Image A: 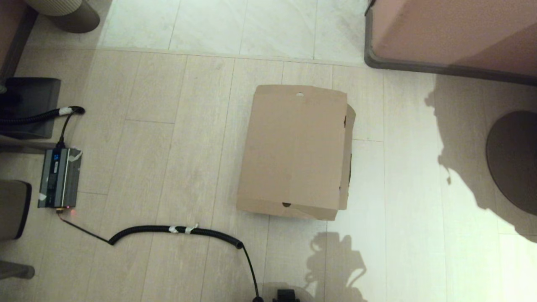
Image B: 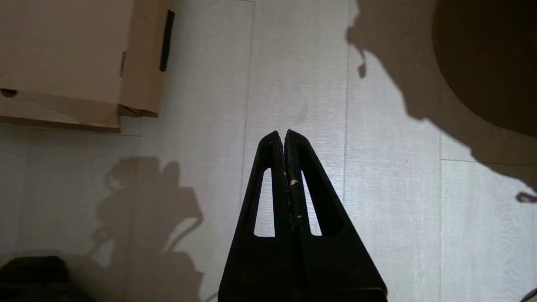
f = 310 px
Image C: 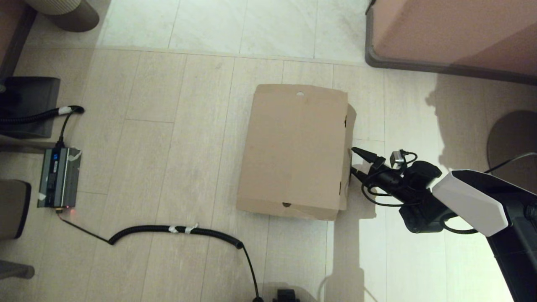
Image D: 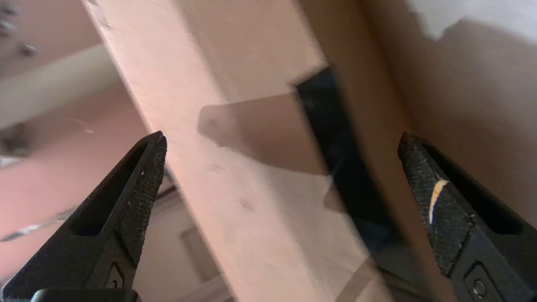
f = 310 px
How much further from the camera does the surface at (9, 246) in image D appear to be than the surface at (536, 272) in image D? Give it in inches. 48.5 inches.
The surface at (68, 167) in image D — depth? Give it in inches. 54.2 inches.
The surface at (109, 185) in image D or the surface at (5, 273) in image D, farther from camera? The surface at (5, 273) in image D.
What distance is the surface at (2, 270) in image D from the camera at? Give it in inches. 50.3 inches.
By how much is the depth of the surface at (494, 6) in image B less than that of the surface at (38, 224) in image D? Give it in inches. 24.1 inches.
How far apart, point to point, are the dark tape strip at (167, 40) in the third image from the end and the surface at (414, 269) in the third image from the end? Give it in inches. 26.2 inches.
